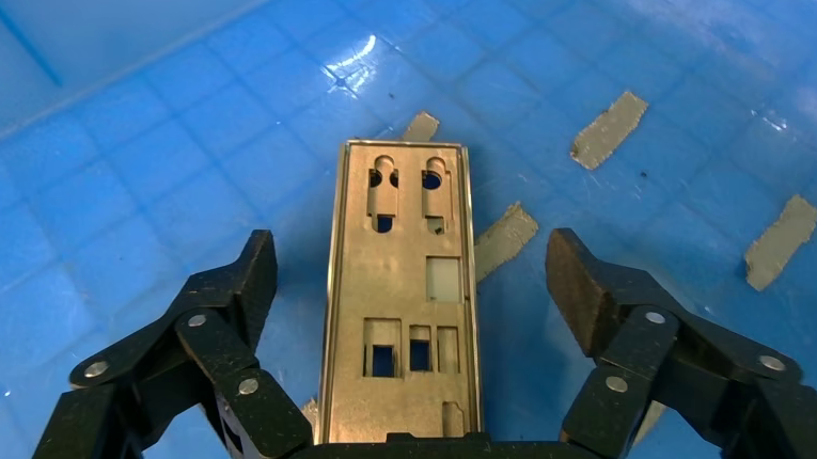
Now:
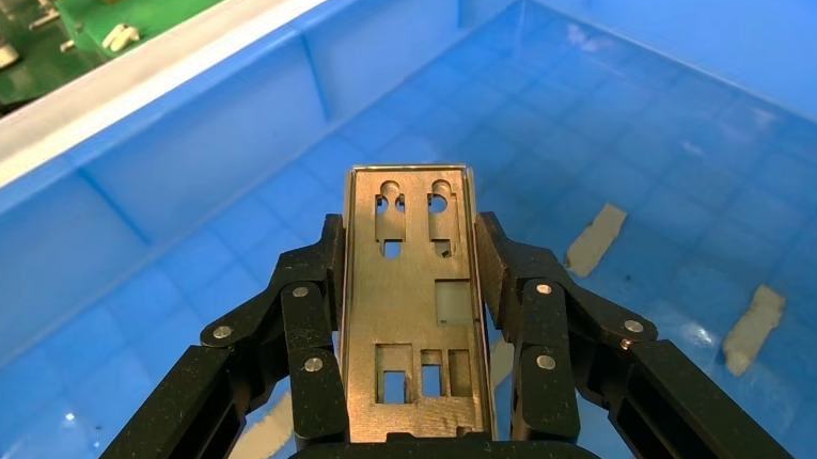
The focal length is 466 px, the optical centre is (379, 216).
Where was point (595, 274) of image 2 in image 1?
[605, 167]
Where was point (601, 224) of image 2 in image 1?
[617, 113]
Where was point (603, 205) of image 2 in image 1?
[622, 93]
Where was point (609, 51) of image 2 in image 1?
out of view
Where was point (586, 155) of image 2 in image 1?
[607, 36]
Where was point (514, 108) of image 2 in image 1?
out of view
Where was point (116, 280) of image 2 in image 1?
[16, 128]
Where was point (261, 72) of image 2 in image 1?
out of view
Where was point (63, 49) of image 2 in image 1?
out of view
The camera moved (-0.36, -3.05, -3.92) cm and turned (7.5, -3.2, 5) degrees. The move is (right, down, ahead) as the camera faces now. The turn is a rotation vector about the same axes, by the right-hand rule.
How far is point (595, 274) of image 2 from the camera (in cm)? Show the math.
Same point in image 1: (605, 167)
Lens distortion: small
Corrected for the turn = (605, 167) rotated by (-7.5, 3.2, -5) degrees = (633, 207)
Parallax in y = 207 - 274 = -67 px
Pixels from centre = 207 - 216 = -9 px
Depth = (focal length × move down - pixels from centre × move ahead) / parallax = (466 × (-3.05) - (-9) × (-3.92)) / (-67) = (-1421.3 - 35.28) / (-67) = -1456.58 / (-67) = 21.7 cm
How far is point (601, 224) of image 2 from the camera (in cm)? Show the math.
Same point in image 1: (617, 113)
Lens distortion: small
Corrected for the turn = (617, 113) rotated by (-7.5, 3.2, -5) degrees = (637, 152)
Parallax in y = 152 - 224 = -72 px
Pixels from centre = 152 - 216 = -64 px
Depth = (focal length × move down - pixels from centre × move ahead) / parallax = (466 × (-3.05) - (-64) × (-3.92)) / (-72) = (-1421.3 - 250.88) / (-72) = -1672.18 / (-72) = 23.2 cm
